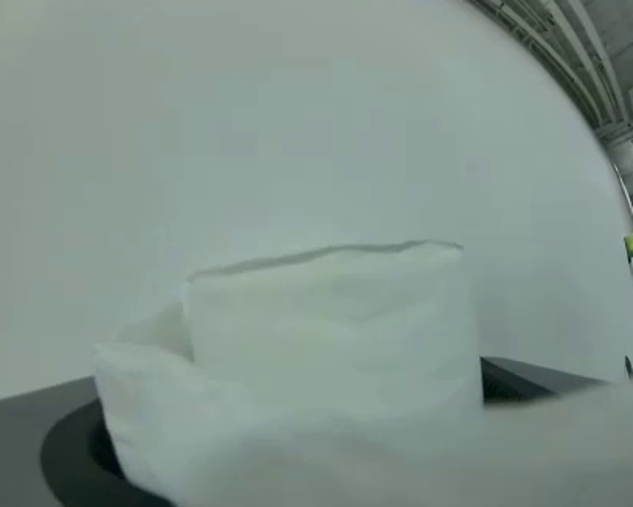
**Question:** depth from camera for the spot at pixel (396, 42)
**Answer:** Roughly 25.5 cm from the viewpoint.

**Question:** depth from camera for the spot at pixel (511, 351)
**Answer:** Roughly 19.6 cm from the viewpoint.

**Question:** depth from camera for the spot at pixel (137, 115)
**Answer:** Roughly 14.4 cm from the viewpoint.

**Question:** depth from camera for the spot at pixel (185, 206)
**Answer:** Roughly 14.4 cm from the viewpoint.

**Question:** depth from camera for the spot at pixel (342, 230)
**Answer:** Roughly 16.9 cm from the viewpoint.

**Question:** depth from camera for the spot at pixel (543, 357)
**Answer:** Roughly 21.4 cm from the viewpoint.

